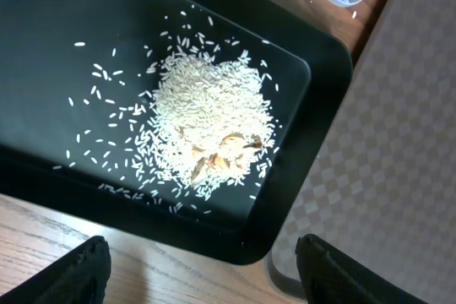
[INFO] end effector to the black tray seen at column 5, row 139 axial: 11.9 cm
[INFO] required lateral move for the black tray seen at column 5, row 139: left
